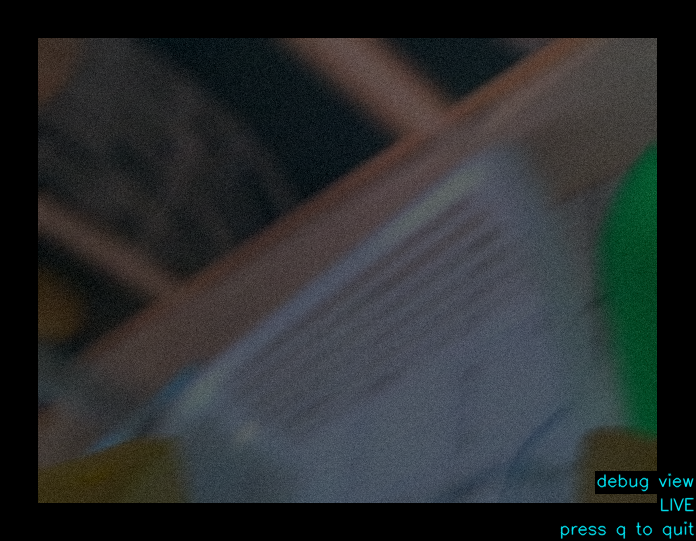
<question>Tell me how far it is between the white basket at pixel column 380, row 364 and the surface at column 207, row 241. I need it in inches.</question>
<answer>8.0 inches</answer>
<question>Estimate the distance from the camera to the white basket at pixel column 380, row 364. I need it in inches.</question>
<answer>20.9 inches</answer>
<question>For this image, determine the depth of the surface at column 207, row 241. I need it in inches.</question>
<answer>25.1 inches</answer>
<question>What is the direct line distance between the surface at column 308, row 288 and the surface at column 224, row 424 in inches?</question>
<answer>5.6 inches</answer>
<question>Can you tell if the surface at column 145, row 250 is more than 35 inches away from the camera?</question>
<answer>no</answer>
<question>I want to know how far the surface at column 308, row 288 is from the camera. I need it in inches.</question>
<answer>19.6 inches</answer>
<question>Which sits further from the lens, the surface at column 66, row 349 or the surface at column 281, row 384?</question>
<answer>the surface at column 66, row 349</answer>
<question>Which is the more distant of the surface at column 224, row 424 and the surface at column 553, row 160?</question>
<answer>the surface at column 224, row 424</answer>
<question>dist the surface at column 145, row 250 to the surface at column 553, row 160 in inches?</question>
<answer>15.0 inches</answer>
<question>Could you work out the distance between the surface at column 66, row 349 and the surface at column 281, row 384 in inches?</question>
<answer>16.5 inches</answer>
